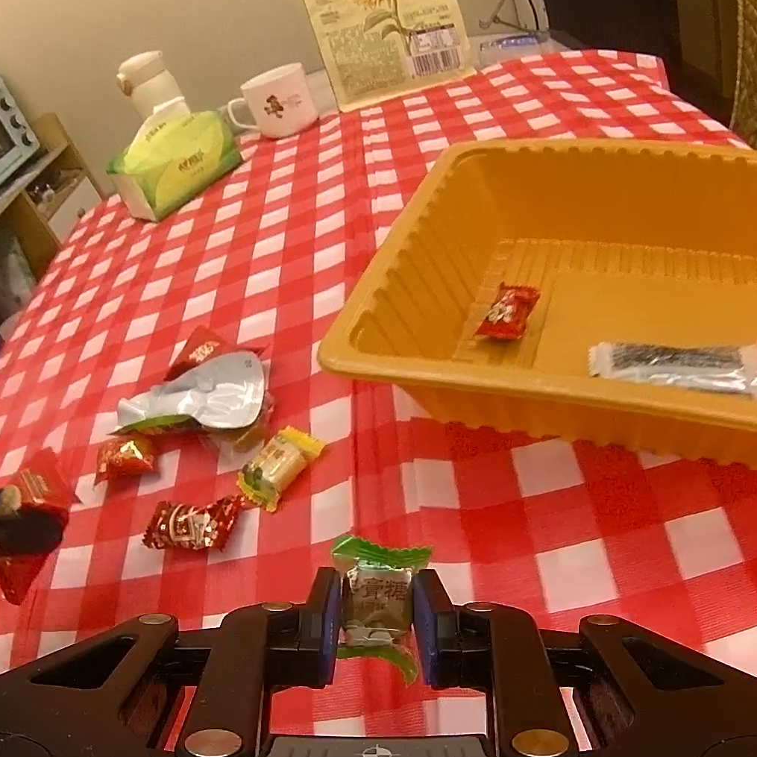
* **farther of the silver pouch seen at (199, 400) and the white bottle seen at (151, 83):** white bottle
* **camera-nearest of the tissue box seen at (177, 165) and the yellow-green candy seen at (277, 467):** yellow-green candy
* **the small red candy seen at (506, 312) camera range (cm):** 28.1
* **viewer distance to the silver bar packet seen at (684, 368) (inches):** 8.7
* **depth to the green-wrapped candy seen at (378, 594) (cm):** 13.5
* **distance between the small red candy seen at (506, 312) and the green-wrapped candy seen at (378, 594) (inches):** 7.6
